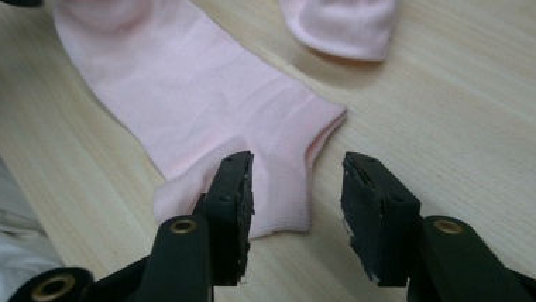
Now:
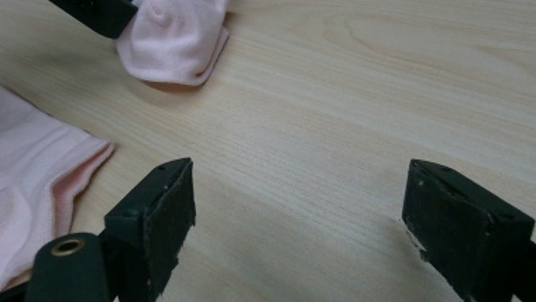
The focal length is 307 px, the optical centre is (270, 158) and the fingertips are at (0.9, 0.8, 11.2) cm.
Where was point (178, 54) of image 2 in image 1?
[374, 26]
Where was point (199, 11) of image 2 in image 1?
out of view
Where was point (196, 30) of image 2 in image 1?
out of view
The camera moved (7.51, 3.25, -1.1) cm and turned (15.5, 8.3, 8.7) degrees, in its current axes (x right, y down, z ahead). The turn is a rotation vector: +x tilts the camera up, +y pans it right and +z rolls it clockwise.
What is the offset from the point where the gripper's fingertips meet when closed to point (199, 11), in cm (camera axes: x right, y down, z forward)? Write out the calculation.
Same point in image 1: out of view, so can't triangulate
Depth ≈ 17.3 cm
Right of the camera = (x − centre x) × depth ÷ focal length = (199 − 270) × 17.3 ÷ 307 = -4.0 cm
Down from the camera = (y − centre y) × depth ÷ focal length = (11 − 158) × 17.3 ÷ 307 = -8.3 cm
From the fingertips = (right, down, depth) − fingertips = (-4.0, -8.3, 17.3) − (0.9, 0.8, 11.2) = (-4.9, -9.1, 6.1) cm
Would closing now pinch that exact spot? no
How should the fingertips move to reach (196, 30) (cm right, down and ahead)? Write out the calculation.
Same point in image 1: out of view, so can't triangulate
Depth ≈ 17.1 cm
Right of the camera = (x − centre x) × depth ÷ focal length = (196 − 270) × 17.1 ÷ 307 = -4.1 cm
Down from the camera = (y − centre y) × depth ÷ focal length = (30 − 158) × 17.1 ÷ 307 = -7.1 cm
From the fingertips = (right, down, depth) − fingertips = (-4.1, -7.1, 17.1) − (0.9, 0.8, 11.2) = (-5.0, -7.9, 5.9) cm
Would closing now pinch that exact spot? no
